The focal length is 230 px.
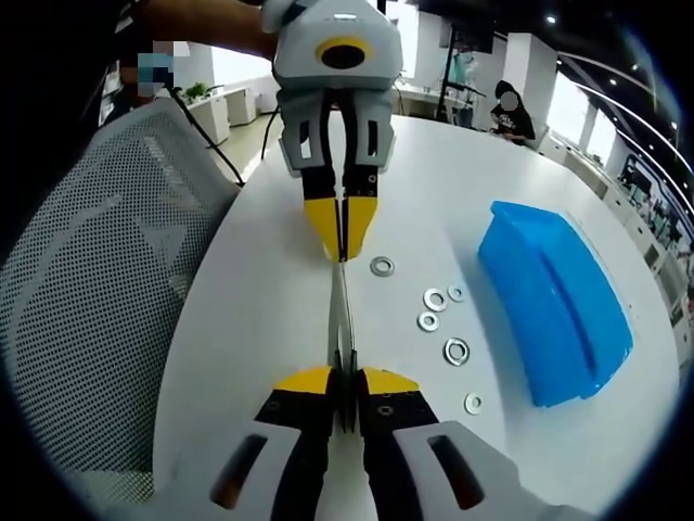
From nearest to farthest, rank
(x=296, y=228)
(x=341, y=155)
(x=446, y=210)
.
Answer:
(x=296, y=228), (x=446, y=210), (x=341, y=155)

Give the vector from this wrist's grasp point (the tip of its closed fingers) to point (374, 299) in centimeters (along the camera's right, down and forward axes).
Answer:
(1.4, -3.8, 3.2)

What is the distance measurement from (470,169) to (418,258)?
264 millimetres

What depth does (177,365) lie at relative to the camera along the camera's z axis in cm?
11.1

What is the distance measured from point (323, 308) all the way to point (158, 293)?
14.8 cm

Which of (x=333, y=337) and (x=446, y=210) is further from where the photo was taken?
(x=446, y=210)

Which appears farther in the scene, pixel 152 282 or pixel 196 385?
pixel 152 282

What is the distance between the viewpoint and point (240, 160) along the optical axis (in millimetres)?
2069

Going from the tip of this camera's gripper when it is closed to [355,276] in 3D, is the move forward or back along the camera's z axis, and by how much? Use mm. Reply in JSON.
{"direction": "forward", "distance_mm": 45}

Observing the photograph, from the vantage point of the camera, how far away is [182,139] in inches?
6.68

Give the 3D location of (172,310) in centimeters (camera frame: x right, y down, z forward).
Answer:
(-15.7, 4.1, 15.7)

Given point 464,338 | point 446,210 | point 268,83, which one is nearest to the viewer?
point 464,338

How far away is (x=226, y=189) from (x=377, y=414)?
0.269 metres

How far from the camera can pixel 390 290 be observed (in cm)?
16.3

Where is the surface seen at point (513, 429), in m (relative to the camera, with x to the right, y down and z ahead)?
(0.106, 0.106, 0.090)

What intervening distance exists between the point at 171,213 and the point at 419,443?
0.804ft

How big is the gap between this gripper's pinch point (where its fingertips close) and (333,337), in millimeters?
25

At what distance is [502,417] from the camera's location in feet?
0.319

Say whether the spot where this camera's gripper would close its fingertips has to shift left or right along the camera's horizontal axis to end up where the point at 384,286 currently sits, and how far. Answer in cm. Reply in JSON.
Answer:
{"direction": "right", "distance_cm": 2.1}

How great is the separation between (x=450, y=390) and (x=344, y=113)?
197 millimetres

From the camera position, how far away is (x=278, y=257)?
179 mm

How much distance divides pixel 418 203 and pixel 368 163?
0.389 feet

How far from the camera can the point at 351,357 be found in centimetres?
12.5

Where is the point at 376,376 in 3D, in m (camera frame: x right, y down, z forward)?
(0.013, 0.052, 0.098)

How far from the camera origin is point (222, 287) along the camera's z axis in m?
0.157

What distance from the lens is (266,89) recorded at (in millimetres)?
3135

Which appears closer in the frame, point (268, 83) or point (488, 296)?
point (488, 296)
